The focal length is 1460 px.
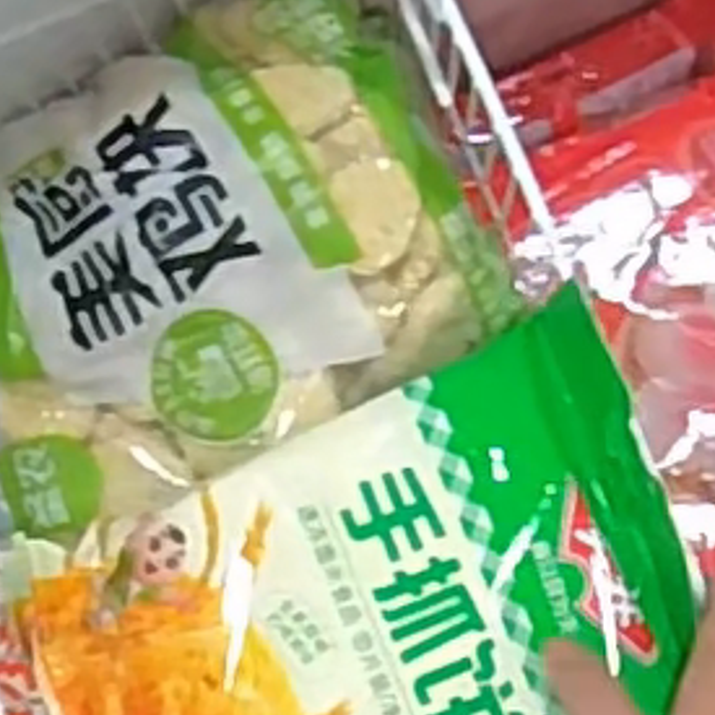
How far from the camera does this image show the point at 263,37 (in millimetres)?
624

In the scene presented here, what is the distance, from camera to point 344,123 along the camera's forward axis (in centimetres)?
63.1

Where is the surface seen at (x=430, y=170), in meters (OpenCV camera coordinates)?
(0.031, -0.079, 0.631)

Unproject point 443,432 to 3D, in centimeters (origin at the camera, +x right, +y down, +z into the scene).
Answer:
(3.4, 3.1, 58.6)

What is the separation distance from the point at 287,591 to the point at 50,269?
18.2 centimetres

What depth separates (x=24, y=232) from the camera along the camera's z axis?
650 millimetres

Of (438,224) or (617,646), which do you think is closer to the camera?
(617,646)

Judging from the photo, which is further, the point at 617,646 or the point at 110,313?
the point at 110,313

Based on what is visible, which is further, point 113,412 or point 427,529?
point 113,412

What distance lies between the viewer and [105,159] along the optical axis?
2.087 feet

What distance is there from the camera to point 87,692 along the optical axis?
59.8 centimetres

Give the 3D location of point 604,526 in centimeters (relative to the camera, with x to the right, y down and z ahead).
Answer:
(9.7, 6.7, 57.4)

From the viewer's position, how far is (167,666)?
57.3 centimetres

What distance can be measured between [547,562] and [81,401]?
220 mm

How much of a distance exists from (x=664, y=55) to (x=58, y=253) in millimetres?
381

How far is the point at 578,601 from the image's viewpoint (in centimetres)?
56.2

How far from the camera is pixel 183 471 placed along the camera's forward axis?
0.647m

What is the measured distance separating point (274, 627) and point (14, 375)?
16.9 cm

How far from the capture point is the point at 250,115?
617 mm

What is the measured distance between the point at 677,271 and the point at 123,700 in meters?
0.370

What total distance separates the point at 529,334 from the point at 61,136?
0.225 metres
